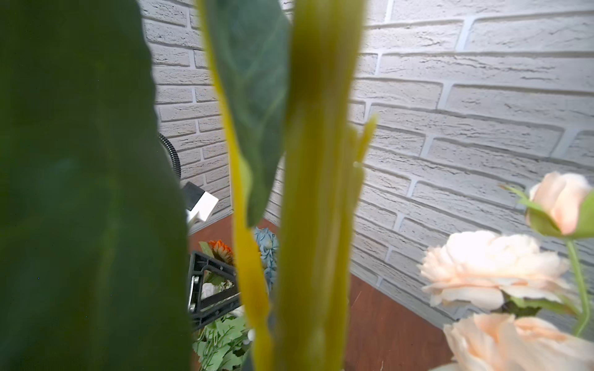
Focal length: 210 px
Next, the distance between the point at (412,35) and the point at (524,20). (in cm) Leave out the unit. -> 14.7
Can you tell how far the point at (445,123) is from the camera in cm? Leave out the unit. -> 40.5
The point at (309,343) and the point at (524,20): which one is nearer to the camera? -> point at (309,343)
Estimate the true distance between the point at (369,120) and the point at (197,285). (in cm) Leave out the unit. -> 45.5
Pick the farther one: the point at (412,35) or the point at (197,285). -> point at (412,35)
